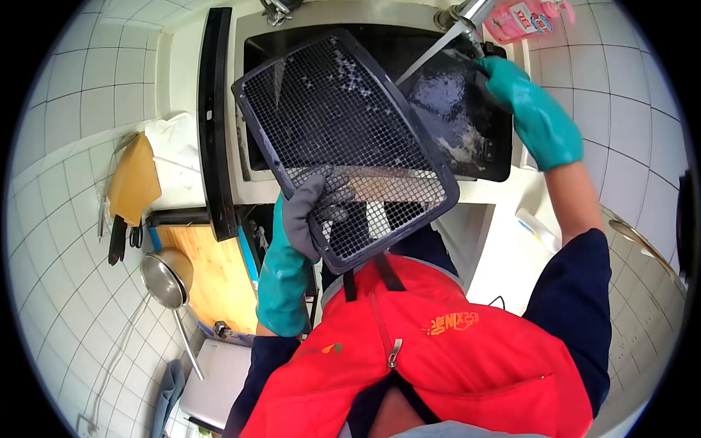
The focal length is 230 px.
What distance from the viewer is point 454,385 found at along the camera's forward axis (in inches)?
5.78

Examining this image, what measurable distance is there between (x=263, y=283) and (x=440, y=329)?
29.3 cm

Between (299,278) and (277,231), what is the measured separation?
90 millimetres

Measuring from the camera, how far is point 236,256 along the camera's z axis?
1.770ft

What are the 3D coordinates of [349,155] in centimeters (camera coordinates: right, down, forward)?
(-0.3, -11.9, 36.1)

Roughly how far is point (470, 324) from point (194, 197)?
66.2cm

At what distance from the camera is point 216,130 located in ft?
1.301

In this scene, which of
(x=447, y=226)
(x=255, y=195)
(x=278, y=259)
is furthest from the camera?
(x=447, y=226)

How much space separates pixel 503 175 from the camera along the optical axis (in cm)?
39.3

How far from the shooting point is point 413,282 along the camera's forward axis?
44.5 centimetres

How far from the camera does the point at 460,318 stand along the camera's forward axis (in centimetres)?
21.3

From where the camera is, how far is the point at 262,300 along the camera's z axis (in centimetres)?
36.0

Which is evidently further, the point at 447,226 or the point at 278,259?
the point at 447,226

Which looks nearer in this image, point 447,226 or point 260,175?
point 260,175

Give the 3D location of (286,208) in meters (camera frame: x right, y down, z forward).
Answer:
(-0.100, -0.027, 0.338)

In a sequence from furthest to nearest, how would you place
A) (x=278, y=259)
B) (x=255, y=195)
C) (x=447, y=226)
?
(x=447, y=226), (x=255, y=195), (x=278, y=259)

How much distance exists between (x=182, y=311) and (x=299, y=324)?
2.241 feet

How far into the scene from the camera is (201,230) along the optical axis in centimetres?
50.6

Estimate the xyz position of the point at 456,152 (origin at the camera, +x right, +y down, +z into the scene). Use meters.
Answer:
(0.225, -0.159, 0.423)

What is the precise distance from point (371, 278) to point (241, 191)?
1.251 feet

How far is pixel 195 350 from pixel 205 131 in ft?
3.045

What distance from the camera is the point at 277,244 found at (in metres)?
0.347

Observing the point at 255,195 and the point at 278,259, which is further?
the point at 255,195
